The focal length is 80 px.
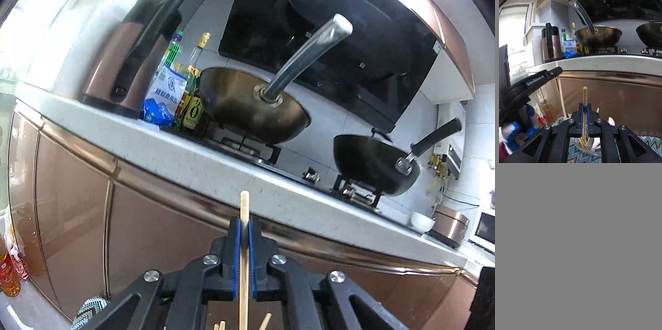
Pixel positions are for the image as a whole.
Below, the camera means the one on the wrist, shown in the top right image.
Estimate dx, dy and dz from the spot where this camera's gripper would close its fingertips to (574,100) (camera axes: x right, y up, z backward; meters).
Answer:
(-0.038, -0.045, -0.235)

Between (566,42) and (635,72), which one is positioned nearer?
(635,72)

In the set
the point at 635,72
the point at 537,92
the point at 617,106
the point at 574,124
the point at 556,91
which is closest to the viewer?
the point at 574,124

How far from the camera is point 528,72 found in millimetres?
639

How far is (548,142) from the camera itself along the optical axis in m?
0.051

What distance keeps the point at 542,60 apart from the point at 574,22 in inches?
26.86

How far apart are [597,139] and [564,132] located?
193 mm

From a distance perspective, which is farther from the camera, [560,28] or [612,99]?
[560,28]

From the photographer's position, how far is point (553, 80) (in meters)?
0.410

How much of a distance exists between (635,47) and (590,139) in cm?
78.8

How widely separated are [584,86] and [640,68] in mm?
204

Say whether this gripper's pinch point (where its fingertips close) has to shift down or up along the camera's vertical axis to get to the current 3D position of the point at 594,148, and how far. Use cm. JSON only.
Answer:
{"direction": "down", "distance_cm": 15.9}

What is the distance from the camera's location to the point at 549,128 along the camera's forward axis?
0.063m

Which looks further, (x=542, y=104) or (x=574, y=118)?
(x=542, y=104)

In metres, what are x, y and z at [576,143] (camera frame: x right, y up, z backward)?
(-0.016, -0.214, -0.203)

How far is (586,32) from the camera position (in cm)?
37.1

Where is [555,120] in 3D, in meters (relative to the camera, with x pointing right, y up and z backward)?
(-0.253, -0.381, -0.664)

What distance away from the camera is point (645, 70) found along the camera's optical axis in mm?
147

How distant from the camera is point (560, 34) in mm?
556

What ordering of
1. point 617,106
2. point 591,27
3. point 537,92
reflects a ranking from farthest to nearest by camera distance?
1. point 537,92
2. point 591,27
3. point 617,106

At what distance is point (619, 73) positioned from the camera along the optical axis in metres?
0.201

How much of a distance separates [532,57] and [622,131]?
64.9 centimetres

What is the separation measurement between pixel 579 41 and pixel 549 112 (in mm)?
669

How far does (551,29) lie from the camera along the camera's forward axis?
36.6 cm

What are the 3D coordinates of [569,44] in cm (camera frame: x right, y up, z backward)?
(-9.1, 29.3, -55.6)

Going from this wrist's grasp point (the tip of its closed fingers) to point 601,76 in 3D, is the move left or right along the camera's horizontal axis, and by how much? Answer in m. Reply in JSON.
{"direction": "right", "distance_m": 0.058}

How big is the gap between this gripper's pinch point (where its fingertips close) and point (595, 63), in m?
0.146
